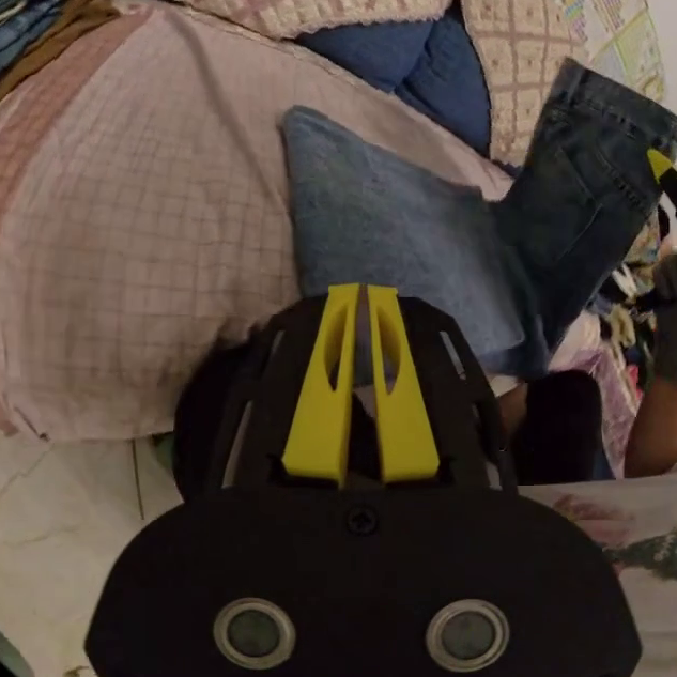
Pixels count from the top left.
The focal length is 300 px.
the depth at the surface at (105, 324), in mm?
261

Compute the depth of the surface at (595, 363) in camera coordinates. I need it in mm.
1487

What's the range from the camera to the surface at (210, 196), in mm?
344

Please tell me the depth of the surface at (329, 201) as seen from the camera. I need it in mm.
406

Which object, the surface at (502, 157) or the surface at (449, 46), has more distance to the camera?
surface at (502, 157)

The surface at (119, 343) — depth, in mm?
270

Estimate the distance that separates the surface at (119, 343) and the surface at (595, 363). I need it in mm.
2214

